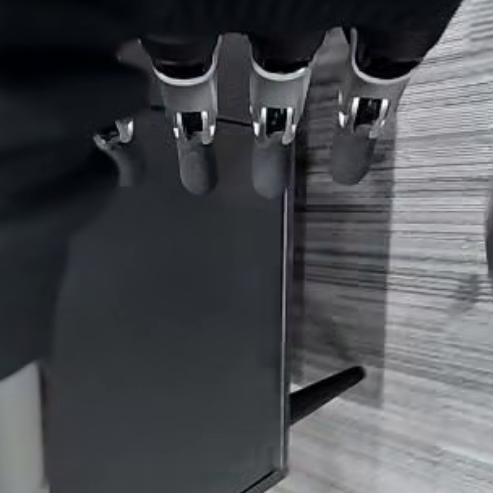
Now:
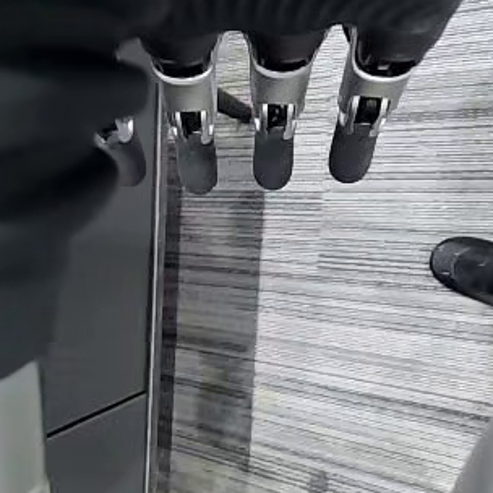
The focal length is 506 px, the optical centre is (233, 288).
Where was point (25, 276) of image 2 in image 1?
on the gripper
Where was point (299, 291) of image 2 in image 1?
[446, 70]
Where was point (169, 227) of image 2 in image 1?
hidden
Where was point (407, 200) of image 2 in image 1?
out of view
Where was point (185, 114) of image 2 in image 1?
on the gripper
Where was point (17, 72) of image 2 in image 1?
on the gripper
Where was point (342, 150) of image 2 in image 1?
on the gripper
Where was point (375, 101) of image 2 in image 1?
on the gripper
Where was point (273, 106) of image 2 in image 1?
on the gripper
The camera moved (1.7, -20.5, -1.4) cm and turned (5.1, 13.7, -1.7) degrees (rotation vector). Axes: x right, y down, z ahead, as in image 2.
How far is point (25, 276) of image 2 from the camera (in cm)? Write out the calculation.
Same point in image 1: it moves with the camera, so can't triangulate
Depth ≈ 7.0 cm
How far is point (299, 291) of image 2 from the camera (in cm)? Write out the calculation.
Same point in image 1: (446, 70)
Lens distortion: small
Corrected for the turn = (446, 70) rotated by (-5.1, -13.7, 1.7) degrees = (315, 138)
Shift in y = 138 - 291 = -153 px
Pixels from centre = 138 - 288 = -150 px
Depth = (focal length × move down - pixels from centre × move ahead) / shift = (506 × (-20.5) - (-150) × (-1.4)) / (-153) = (-10373 - 210) / (-153) = -10583 / (-153) = 69.2 cm
